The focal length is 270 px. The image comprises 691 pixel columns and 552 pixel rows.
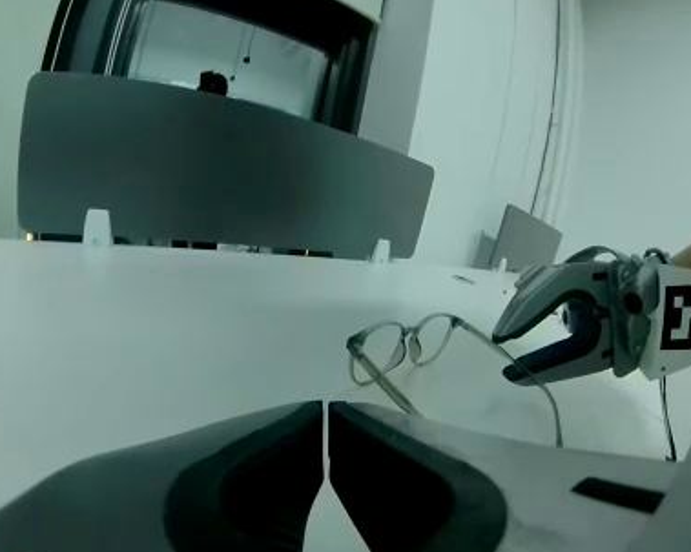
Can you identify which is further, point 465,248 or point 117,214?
point 465,248

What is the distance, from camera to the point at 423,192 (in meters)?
0.675

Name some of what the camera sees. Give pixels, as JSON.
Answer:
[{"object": "glasses", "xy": [407, 341]}]

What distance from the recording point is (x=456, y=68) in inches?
28.30

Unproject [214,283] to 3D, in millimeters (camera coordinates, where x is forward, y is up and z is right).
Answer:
(341, -10, -173)

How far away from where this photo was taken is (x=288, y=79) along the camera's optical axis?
906 mm

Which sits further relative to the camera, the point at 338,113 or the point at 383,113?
the point at 338,113

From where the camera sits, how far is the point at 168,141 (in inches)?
13.70

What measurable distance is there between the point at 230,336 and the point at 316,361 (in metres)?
0.083

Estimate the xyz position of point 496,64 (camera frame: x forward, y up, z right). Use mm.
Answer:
(838, 811, 598)

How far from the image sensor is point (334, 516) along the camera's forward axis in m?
0.123

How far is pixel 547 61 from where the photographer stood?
3.599 feet

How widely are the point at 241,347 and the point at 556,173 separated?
174.6 cm

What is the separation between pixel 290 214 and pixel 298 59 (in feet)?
2.722

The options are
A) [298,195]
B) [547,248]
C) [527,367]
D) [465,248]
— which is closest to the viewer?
[527,367]

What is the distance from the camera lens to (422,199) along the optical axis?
680mm

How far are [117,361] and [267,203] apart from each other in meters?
0.369

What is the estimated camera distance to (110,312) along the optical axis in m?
0.212
